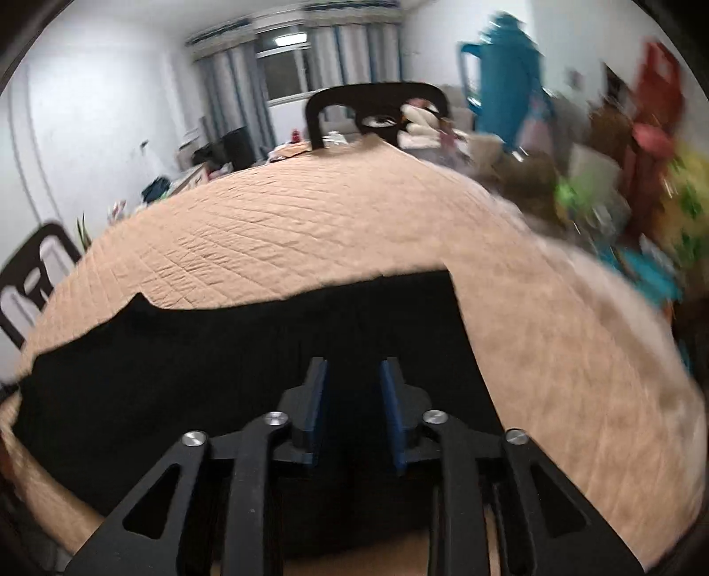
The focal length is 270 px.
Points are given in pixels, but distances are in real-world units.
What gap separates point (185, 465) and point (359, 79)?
4567 mm

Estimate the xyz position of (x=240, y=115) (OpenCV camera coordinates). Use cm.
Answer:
(-171.6, -277.5, 322.7)

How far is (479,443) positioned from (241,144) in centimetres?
428.2

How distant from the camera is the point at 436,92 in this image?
1.849 feet

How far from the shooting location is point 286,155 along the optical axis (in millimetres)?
1521

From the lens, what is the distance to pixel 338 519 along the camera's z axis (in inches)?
4.11

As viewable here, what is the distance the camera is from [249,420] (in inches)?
5.85

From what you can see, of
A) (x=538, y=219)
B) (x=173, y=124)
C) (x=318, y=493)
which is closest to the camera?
(x=318, y=493)

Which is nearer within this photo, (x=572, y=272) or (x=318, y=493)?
(x=318, y=493)

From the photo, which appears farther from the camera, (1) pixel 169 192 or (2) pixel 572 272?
(1) pixel 169 192

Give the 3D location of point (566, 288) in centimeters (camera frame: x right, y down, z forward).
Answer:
(18.7, -0.8, 18.6)

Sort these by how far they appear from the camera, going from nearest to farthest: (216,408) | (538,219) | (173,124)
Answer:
(216,408)
(538,219)
(173,124)

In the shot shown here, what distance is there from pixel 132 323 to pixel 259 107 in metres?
4.32

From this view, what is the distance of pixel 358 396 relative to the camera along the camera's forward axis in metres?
0.15

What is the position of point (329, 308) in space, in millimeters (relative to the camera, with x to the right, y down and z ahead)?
(-17, 8, 197)

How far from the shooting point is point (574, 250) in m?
0.21

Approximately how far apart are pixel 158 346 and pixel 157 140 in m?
3.25

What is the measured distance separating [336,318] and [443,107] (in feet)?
2.35

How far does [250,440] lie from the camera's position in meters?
0.07

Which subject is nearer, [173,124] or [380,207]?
[380,207]

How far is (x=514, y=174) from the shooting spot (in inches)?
13.41

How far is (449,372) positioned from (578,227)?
10.64 inches

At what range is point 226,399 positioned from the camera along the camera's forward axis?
16.0cm
